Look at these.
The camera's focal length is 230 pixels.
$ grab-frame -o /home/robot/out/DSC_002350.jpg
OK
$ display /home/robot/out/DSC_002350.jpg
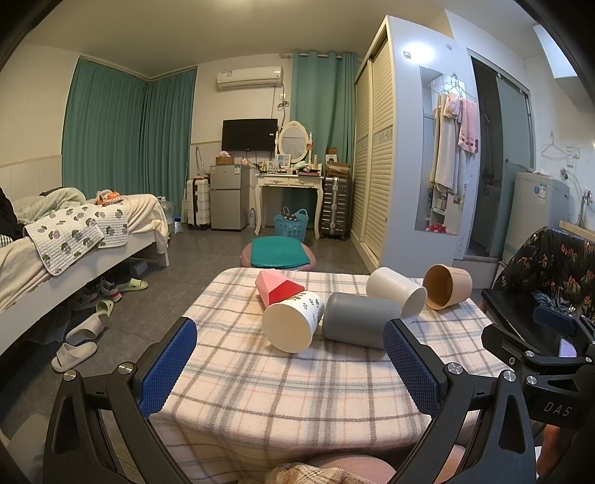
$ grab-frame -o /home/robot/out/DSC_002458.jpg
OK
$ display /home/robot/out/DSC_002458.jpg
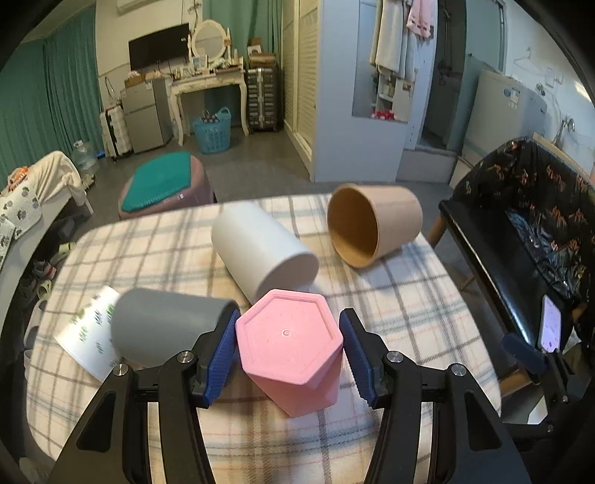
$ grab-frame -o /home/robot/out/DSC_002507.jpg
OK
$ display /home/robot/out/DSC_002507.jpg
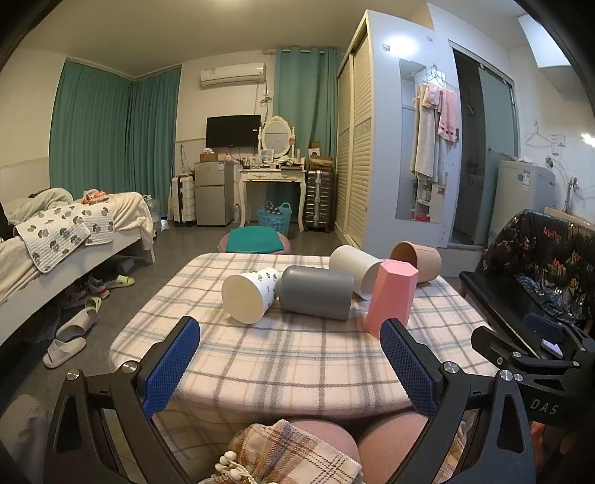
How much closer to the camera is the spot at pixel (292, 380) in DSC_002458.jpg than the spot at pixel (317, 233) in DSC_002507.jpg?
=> 2.49 metres
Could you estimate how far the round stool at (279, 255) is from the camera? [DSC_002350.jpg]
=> 0.74 metres
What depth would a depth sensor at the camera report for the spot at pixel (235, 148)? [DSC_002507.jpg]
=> 2.68 metres
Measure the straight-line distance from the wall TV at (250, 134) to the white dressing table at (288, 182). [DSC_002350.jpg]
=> 0.92 metres
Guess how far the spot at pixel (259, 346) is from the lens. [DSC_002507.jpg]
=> 0.26 metres
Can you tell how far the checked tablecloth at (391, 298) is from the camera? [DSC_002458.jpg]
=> 0.22 metres
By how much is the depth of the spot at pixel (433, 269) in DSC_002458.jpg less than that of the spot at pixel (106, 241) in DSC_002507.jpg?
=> 0.80 metres
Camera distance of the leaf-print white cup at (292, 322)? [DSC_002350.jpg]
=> 0.27 metres
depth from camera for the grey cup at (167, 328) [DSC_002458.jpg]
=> 0.13 metres
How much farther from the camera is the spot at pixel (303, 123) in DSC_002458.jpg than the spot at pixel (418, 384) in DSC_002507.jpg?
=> 1.45 metres
